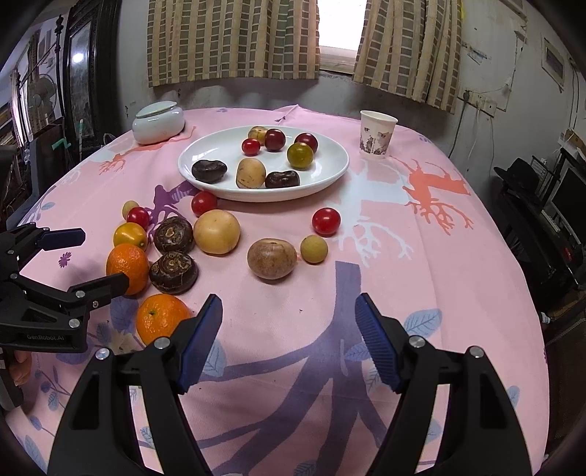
If the paper cup is going to bump into the brown fruit seen at column 271, row 258 by moving sideways, it has to move which way in the picture, left or right?
Answer:
left
Which side of the white jar, right or left, should a spoon go if it must sit between the white jar and the red cherry tomato seen at column 326, row 220 in the picture?
Answer:
right
Viewed upside down, would the red cherry tomato seen at column 326, row 220 look lower in the photo than the white jar?
Answer:
no
Asked to hand over the right-hand one of the two as seen in the picture, which would you give, the white jar or the red cherry tomato seen at column 326, row 220?
Answer:
the red cherry tomato
